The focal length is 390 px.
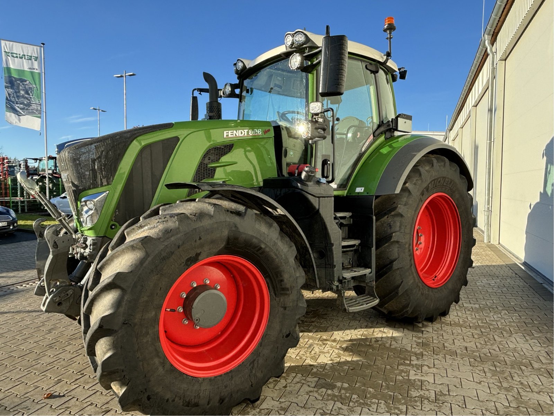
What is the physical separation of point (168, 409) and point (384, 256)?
216cm

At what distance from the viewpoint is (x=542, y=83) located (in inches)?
218

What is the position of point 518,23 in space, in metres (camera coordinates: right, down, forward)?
(4.03, -3.08, 6.50)

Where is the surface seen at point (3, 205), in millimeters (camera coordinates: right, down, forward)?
(-11840, -128, 16906)

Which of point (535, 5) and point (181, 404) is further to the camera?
point (535, 5)

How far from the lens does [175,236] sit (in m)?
2.07

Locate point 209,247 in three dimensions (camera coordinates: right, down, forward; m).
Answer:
(-0.38, 0.22, 2.22)

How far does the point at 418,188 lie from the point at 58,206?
13.8m

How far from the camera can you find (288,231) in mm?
3006

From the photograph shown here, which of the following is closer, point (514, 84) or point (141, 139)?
point (141, 139)

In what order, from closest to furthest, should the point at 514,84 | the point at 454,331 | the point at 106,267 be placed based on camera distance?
the point at 106,267
the point at 454,331
the point at 514,84

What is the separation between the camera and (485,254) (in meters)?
7.25

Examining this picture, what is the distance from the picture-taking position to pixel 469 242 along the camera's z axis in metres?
4.22

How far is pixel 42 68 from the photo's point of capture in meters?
14.1

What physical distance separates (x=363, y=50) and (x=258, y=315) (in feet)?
9.03

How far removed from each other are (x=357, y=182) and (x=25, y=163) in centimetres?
1788

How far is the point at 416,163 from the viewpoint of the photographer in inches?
148

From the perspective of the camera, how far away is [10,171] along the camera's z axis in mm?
18125

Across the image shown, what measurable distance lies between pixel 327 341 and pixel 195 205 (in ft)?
6.05

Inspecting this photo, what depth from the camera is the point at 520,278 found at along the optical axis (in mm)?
5477

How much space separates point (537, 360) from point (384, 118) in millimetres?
2546

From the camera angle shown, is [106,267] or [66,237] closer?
[106,267]

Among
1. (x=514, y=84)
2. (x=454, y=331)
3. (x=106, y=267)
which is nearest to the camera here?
(x=106, y=267)
